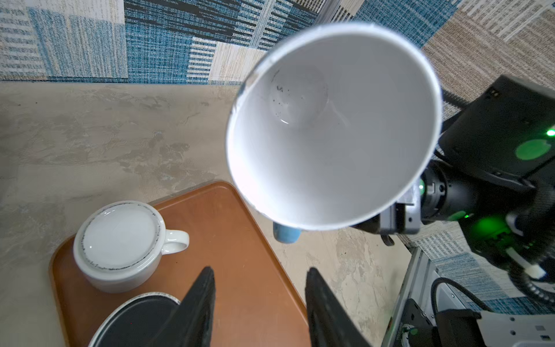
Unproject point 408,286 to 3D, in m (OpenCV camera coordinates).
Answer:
(0.365, 0.286, 0.499)

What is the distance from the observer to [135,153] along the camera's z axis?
35.8 cm

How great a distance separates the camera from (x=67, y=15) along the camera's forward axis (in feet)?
1.08

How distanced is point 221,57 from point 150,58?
0.19 meters

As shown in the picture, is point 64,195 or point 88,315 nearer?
point 88,315

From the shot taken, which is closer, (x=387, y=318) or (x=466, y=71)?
(x=387, y=318)

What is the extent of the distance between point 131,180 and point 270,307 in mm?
305

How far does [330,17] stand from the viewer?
2.122ft

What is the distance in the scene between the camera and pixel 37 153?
11.37 inches

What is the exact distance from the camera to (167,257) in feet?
0.96

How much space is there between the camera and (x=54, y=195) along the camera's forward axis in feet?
0.89

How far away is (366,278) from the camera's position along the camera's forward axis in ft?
1.49

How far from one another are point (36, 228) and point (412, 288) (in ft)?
2.47

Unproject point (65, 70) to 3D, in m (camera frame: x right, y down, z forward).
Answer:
(-0.393, -0.177, 0.380)

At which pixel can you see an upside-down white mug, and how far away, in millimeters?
(120, 243), 209 millimeters

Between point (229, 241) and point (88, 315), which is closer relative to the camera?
point (88, 315)

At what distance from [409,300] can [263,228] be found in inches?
15.86

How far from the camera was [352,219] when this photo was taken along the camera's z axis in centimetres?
9.2
